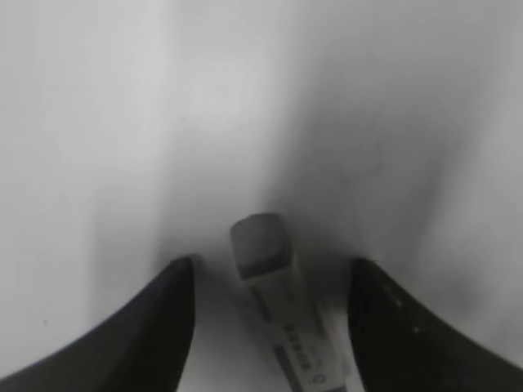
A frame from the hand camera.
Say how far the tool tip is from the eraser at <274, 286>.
0.005 m.

